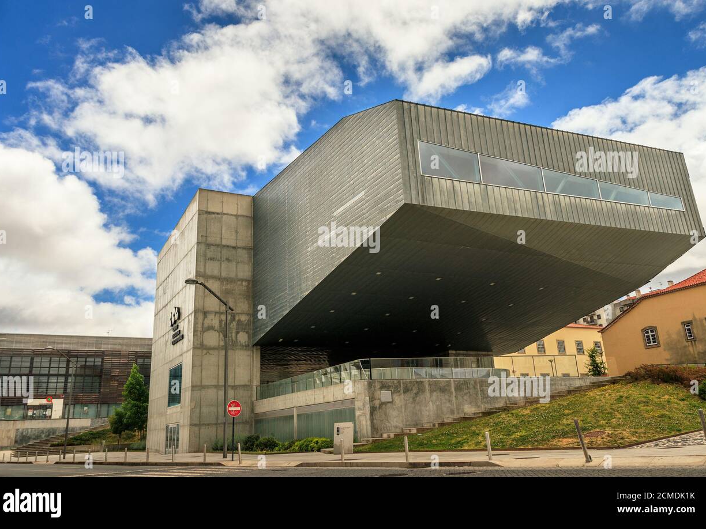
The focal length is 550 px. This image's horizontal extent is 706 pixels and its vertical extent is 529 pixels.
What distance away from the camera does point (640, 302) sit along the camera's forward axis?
4446 cm

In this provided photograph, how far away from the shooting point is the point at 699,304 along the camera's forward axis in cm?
3966

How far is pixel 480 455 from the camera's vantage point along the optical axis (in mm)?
18173

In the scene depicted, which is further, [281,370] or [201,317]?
[281,370]

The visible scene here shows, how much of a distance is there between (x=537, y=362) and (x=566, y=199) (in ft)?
36.8

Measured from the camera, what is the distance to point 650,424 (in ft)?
69.2

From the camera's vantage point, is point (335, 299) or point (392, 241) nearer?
point (392, 241)

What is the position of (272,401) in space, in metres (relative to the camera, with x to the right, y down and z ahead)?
(-5.53, 9.41, 37.80)

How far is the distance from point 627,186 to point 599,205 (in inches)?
122

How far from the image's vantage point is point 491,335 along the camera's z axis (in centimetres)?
5006

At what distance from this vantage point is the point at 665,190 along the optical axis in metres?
32.8

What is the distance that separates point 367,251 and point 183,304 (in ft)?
67.4

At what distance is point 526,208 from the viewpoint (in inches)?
1095

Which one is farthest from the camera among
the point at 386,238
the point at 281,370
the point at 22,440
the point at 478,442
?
the point at 22,440

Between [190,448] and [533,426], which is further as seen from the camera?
[190,448]

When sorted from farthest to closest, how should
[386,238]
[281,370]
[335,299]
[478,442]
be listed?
[281,370] → [335,299] → [386,238] → [478,442]

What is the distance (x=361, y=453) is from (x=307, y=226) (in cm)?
1488

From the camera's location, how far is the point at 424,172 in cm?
2574

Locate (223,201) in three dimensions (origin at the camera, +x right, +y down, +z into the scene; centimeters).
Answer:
(-1010, -488, 4289)

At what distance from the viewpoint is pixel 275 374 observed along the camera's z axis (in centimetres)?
5229

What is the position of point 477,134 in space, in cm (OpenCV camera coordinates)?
(636, -663, 2814)

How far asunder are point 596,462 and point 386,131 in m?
17.9

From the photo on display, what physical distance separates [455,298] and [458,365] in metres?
6.57
